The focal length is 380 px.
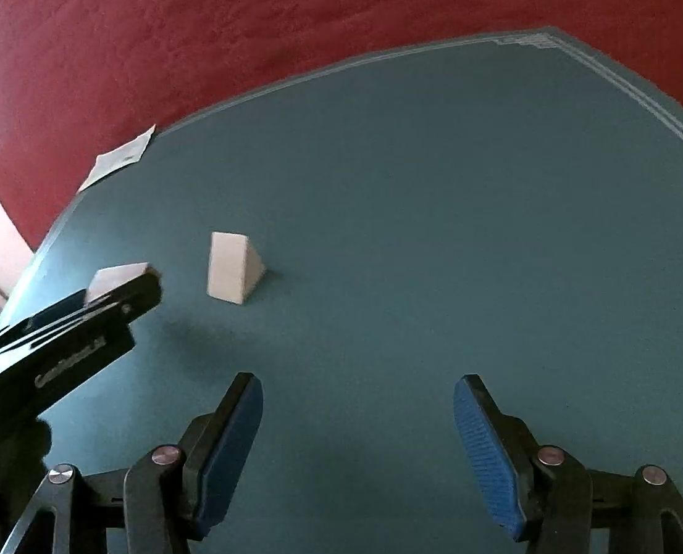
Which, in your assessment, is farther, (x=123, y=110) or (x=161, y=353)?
(x=123, y=110)

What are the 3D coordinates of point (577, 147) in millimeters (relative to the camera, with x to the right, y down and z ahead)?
(172, -96, 230)

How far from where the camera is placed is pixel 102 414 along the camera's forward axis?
0.200m

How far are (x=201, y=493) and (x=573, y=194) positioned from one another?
24.1 cm

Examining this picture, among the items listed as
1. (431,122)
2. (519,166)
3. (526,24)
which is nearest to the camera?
(519,166)

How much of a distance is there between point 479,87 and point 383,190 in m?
0.180

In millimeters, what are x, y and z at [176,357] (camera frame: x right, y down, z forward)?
(-101, 49, 215)

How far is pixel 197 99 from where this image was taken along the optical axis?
54.8 centimetres

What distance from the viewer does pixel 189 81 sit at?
525 mm

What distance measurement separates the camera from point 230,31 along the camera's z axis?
468 mm

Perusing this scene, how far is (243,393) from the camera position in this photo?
4.04 inches

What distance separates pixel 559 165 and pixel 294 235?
0.189 meters

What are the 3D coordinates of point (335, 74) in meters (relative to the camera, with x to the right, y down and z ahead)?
(-0.010, -0.268, 0.458)

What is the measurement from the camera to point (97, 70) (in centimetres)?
49.5

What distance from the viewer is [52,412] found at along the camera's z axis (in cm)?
21.6

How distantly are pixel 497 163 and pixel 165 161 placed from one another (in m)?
0.403

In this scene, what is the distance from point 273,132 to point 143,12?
0.361 m

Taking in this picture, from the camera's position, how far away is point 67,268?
361mm

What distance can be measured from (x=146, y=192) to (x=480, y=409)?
43.0 centimetres

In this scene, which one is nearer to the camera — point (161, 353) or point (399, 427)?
point (399, 427)

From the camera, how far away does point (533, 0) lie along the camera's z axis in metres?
0.408

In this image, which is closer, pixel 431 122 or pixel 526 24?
pixel 431 122

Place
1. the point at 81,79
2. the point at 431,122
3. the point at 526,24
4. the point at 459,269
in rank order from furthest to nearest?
the point at 81,79, the point at 526,24, the point at 431,122, the point at 459,269
